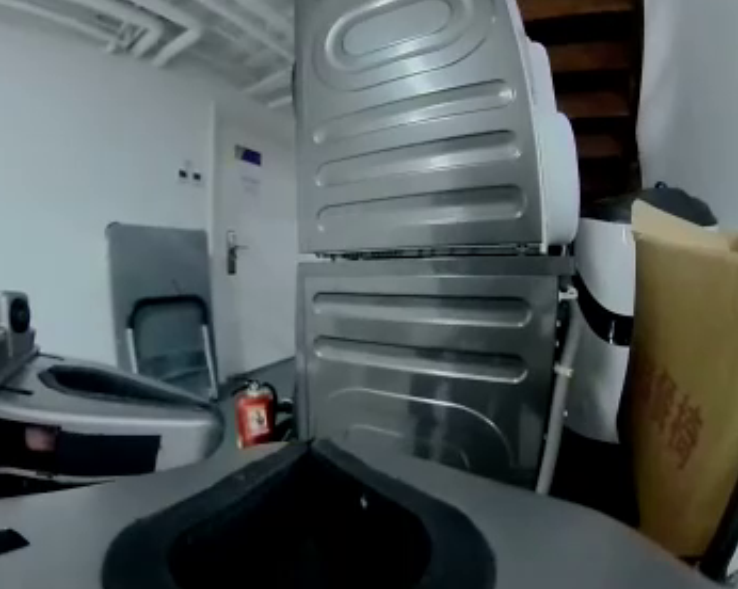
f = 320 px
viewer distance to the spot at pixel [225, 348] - 212.2 cm
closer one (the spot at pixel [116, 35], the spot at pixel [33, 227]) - the spot at pixel [33, 227]
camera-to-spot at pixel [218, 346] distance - 206.7 cm
